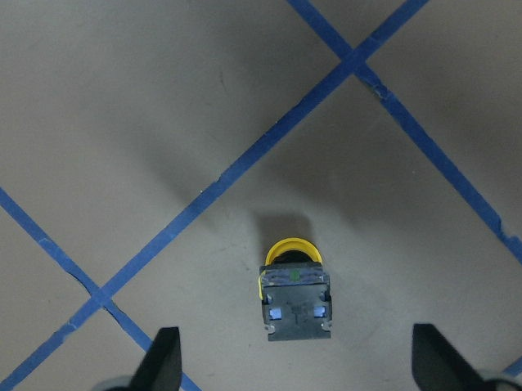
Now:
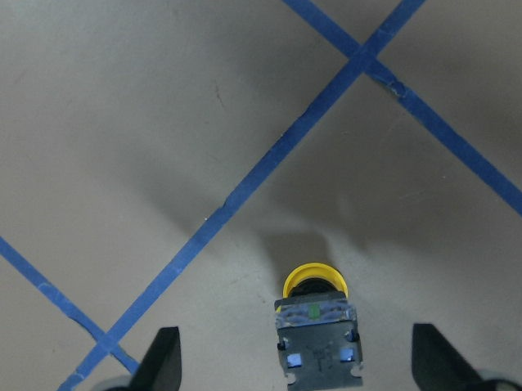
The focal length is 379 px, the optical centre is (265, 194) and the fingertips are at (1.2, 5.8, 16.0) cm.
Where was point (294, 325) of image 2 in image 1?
[278, 284]
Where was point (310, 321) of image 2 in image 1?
[291, 282]
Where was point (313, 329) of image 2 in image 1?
[293, 289]
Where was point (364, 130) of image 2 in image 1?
[349, 125]
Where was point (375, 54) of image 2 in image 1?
[364, 58]
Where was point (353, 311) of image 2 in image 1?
[327, 277]
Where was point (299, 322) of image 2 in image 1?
[282, 283]
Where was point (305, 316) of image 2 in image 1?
[287, 278]
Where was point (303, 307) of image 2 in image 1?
[285, 272]
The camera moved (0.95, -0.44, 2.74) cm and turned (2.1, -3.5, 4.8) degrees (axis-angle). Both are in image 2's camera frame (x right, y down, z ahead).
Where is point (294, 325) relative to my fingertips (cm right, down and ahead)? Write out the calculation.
In image 1: (278, 284)
Lens distortion: small
With the camera's turn undone = (278, 284) rotated by (-2.1, 3.5, -4.8) degrees = (310, 297)
Parallax in y = 297 − 325 = -28 px
Pixels from centre = 297 − 194 = 103 px
Depth = (focal length × move down − pixels from centre × move ahead) ÷ parallax = (379 × (-0.44) − 103 × 2.74) ÷ (-28) = (-166.76 − 282.22) ÷ (-28) = -448.98 ÷ (-28) = 16.0 cm
Right of the camera = (x − centre x) × depth ÷ focal length = (294 − 265) × 16.0 ÷ 379 = 1.2 cm
Down from the camera = (y − centre y) × depth ÷ focal length = (325 − 194) × 16.0 ÷ 379 = 5.5 cm
Offset = (right, down, depth) − fingertips = (1.2, 5.5, 16.0) − (1.2, 5.8, 16.0) = (0.0, -0.3, 0.0) cm
Between the fingers? yes
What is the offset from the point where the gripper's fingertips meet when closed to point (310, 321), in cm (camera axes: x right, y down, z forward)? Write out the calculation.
In image 1: (291, 282)
Lens distortion: small
With the camera's turn undone = (291, 282) rotated by (-2.1, 3.5, -4.8) degrees = (323, 294)
Parallax in y = 294 − 321 = -27 px
Pixels from centre = 294 − 194 = 100 px
Depth = (focal length × move down − pixels from centre × move ahead) ÷ parallax = (379 × (-0.44) − 100 × 2.74) ÷ (-27) = (-166.76 − 274) ÷ (-27) = -440.76 ÷ (-27) = 16.3 cm
Right of the camera = (x − centre x) × depth ÷ focal length = (310 − 265) × 16.3 ÷ 379 = 1.9 cm
Down from the camera = (y − centre y) × depth ÷ focal length = (321 − 194) × 16.3 ÷ 379 = 5.5 cm
Offset = (right, down, depth) − fingertips = (1.9, 5.5, 16.3) − (1.2, 5.8, 16.0) = (0.7, -0.3, 0.3) cm
Between the fingers? yes
